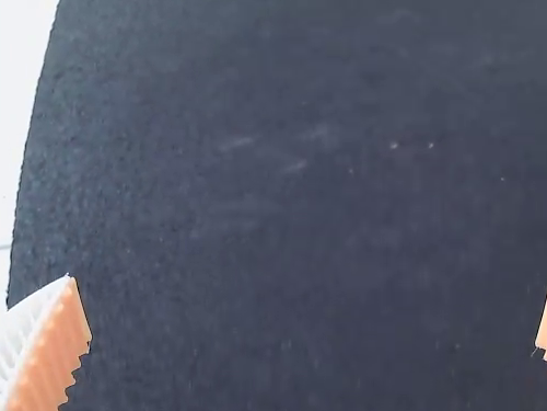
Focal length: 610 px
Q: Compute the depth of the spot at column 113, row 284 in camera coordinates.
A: Approximately 38.9cm.
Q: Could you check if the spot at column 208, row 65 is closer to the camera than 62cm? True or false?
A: True.
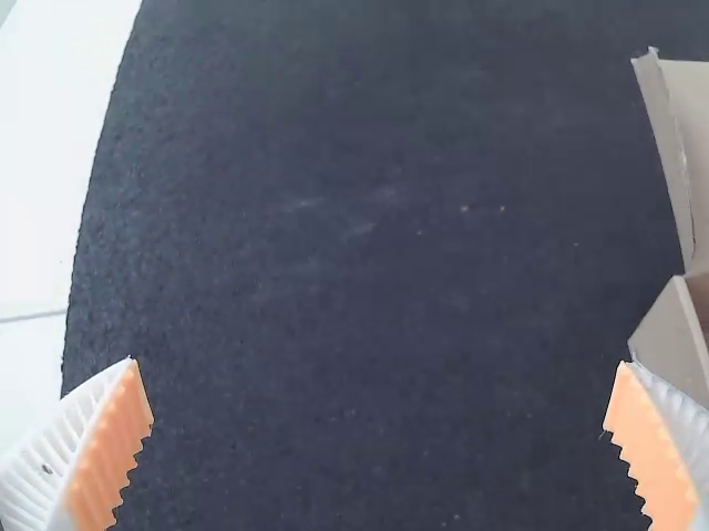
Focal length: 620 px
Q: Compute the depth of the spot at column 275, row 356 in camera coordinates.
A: Approximately 36.6cm.
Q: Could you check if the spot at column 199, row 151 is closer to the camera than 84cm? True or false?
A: True.
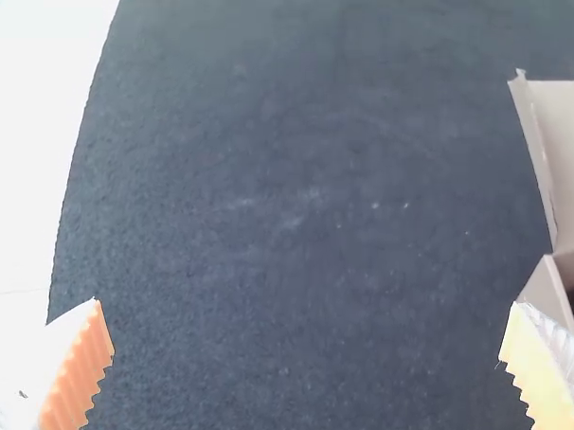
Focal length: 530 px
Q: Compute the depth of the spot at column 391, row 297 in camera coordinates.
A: Approximately 38.3cm.
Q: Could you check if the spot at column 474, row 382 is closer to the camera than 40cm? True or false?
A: True.
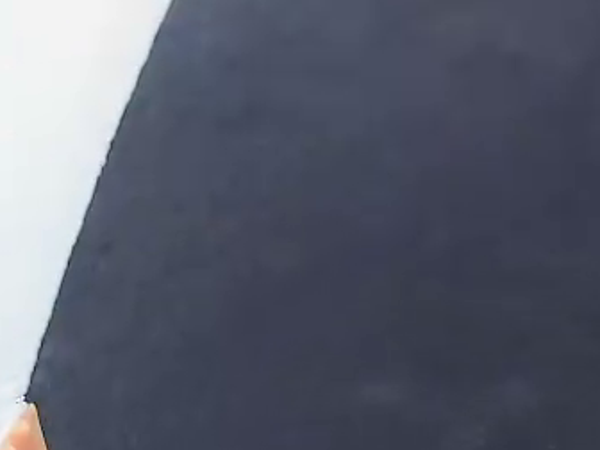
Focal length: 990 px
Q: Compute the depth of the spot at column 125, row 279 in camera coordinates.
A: Approximately 52.8cm.
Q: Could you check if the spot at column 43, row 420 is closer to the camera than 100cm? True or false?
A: True.
